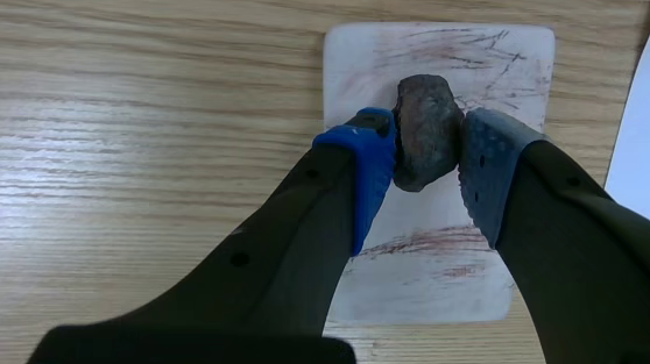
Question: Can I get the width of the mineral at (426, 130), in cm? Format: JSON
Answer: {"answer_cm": 1.8}

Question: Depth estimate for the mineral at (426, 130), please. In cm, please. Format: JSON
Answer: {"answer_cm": 13.3}

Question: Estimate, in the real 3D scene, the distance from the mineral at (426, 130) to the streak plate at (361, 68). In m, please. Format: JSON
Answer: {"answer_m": 0.028}

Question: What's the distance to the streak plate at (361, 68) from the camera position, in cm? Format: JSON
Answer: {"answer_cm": 12.1}

